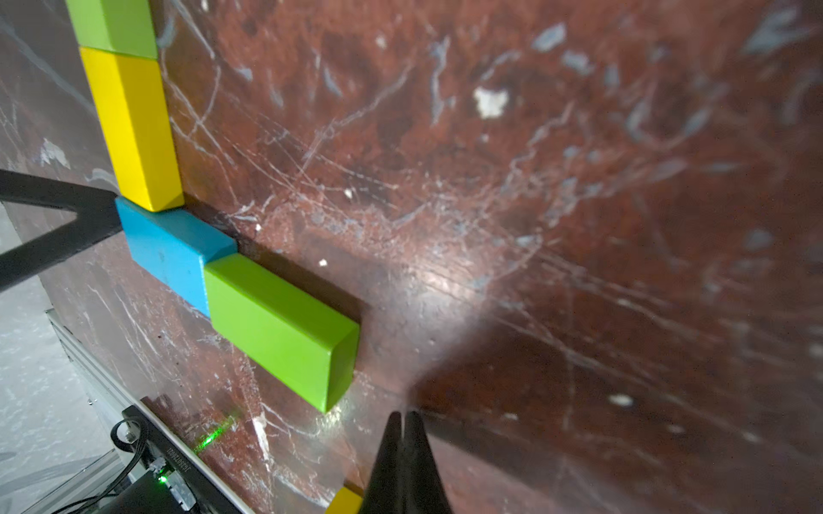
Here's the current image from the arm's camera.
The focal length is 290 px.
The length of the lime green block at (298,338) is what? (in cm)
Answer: 6.4 centimeters or so.
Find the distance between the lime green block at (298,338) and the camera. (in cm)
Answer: The lime green block at (298,338) sits about 9.0 centimeters away.
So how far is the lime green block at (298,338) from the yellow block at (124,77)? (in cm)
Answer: ~9.8 centimeters
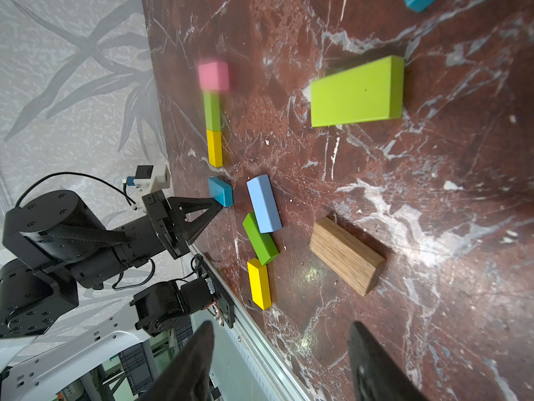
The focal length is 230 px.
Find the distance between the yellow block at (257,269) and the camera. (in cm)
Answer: The yellow block at (257,269) sits about 30.3 centimeters away.
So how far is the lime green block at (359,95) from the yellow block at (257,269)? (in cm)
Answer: ~23.5 centimeters
